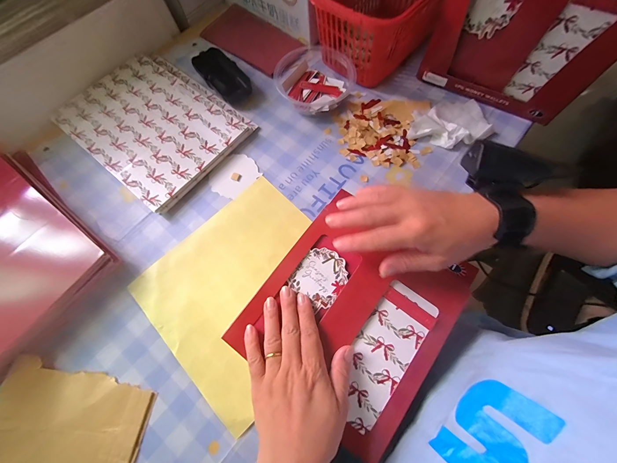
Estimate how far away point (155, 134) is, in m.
0.41
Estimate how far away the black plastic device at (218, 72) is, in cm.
43.5
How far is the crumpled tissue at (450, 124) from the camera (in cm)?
39.5
